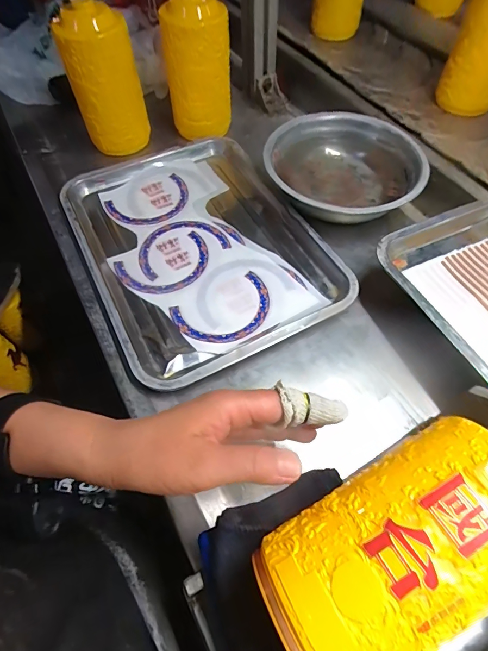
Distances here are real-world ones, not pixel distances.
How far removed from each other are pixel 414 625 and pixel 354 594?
0.097ft

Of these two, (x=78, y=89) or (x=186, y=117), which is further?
(x=186, y=117)

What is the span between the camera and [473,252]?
41.4 cm

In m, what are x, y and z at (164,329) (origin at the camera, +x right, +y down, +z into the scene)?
(-0.087, 0.004, 0.411)

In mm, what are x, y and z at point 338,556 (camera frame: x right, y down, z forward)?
(48, 118, 192)

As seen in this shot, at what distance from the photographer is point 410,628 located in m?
0.18

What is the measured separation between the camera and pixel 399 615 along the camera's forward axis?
17.6cm

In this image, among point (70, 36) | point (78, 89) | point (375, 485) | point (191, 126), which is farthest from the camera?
point (191, 126)

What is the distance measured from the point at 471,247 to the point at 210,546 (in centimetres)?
39.8

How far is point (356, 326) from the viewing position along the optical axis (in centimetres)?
42.6

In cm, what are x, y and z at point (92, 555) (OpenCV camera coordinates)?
(-11.6, 17.5, 28.7)

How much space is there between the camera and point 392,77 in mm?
664

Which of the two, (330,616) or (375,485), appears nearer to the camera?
(330,616)

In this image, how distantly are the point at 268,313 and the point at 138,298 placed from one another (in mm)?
152

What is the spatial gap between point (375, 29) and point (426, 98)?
10.37 inches

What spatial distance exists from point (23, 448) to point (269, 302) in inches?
10.82

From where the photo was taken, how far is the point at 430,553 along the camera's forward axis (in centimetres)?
18.2

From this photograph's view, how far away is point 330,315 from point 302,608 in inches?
10.78

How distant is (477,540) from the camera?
0.18m

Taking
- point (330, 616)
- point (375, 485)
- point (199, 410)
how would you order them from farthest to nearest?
point (199, 410) > point (375, 485) > point (330, 616)

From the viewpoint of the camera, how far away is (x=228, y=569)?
0.25 meters

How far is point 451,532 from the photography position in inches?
7.28

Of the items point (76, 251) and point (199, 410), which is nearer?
point (199, 410)
